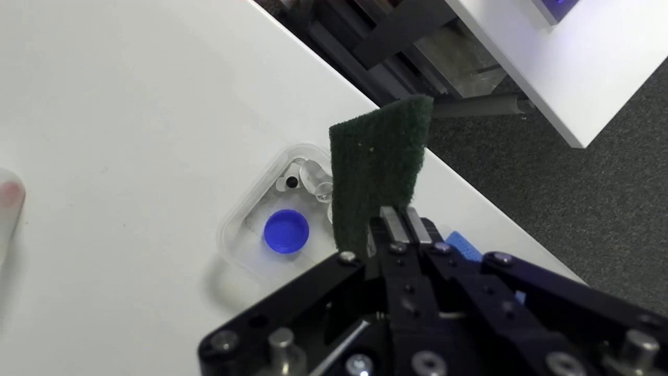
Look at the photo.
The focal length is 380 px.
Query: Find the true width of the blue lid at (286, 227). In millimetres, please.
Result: 38 mm
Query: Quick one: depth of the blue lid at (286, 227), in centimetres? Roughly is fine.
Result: 33 cm
